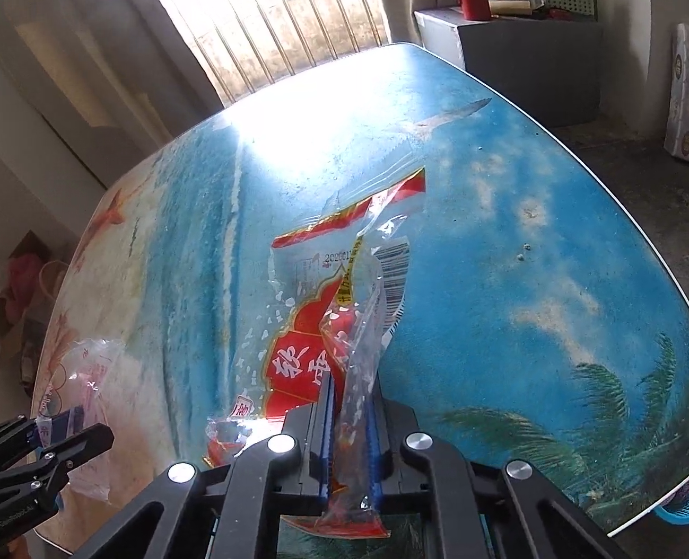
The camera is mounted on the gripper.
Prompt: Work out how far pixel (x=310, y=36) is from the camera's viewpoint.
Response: 166.6 cm or so.

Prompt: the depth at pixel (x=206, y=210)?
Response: The depth is 28.0 cm.

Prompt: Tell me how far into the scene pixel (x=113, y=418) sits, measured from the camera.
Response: Approximately 18.3 cm.

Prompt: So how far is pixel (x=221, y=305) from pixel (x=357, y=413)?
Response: It comes to 14.2 cm.

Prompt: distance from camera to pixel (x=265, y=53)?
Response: Approximately 172.8 cm.

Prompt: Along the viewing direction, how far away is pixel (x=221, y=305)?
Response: It's 20.6 cm away.

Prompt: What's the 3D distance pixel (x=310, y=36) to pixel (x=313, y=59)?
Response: I'd say 17.7 cm.

